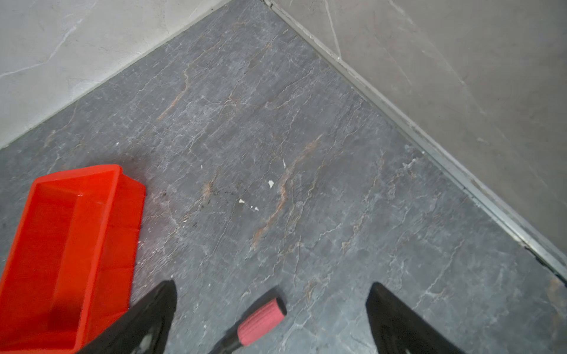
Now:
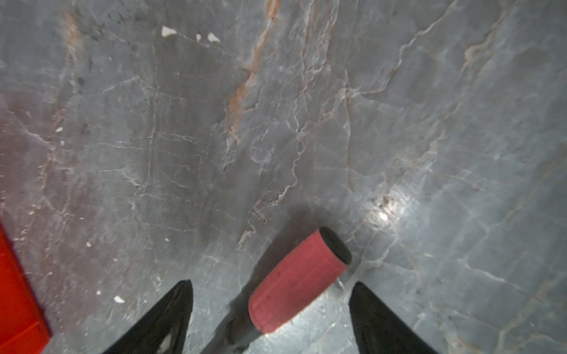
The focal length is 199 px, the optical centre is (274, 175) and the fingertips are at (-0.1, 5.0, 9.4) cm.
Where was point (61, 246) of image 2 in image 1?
[158, 273]
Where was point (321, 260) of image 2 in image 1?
[274, 311]
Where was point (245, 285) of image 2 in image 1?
[237, 321]
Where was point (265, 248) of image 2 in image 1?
[252, 302]
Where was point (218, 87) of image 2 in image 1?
[253, 226]
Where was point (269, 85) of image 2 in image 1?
[272, 232]
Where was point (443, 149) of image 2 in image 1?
[332, 278]
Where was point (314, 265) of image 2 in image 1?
[270, 312]
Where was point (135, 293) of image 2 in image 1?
[182, 310]
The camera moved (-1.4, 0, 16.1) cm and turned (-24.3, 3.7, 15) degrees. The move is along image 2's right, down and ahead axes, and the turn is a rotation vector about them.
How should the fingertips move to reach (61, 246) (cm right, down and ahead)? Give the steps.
In image 1: (158, 273)
Lens distortion: small
With the camera's turn undone = (158, 273) rotated by (24.3, -3.7, -15) degrees = (173, 209)
Disparity in x = 173 − 61 = 112 px
Pixels from centre = 173 − 274 = -101 px
Depth = (focal length × move right − pixels from centre × move ahead) ÷ disparity = (199 × (-1.4) − (-101) × 16.1) ÷ 112 = (-278.6 − (-1626.1)) ÷ 112 = 1347.5 ÷ 112 = 12.0 cm
Right of the camera ≈ -12.9 cm
Down from the camera ≈ 4.1 cm
Offset = (right, down, depth) − fingertips = (-12.9, 4.1, 12.0) − (-0.1, 5.0, 9.4) = (-12.8, -0.9, 2.6) cm
Between the fingers? no
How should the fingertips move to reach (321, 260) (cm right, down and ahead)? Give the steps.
In image 1: (274, 311)
Lens distortion: small, but non-square pixels can throw off triangulation
Estimated depth ≈ 8.9 cm
Right of the camera ≈ 2.1 cm
Down from the camera ≈ 3.6 cm
Offset = (right, down, depth) − fingertips = (2.1, 3.6, 8.9) − (-0.1, 5.0, 9.4) = (2.2, -1.4, -0.5) cm
Between the fingers? maybe
